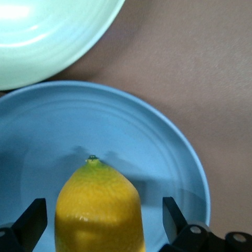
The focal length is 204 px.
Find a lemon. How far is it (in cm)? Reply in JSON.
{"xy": [98, 207], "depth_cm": 11.3}
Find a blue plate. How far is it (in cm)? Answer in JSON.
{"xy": [169, 136], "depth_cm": 14.1}
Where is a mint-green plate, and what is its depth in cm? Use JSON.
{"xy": [28, 47], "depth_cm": 13.5}
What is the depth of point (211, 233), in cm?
10.6
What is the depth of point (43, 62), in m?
0.127
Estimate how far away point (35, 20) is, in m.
0.135
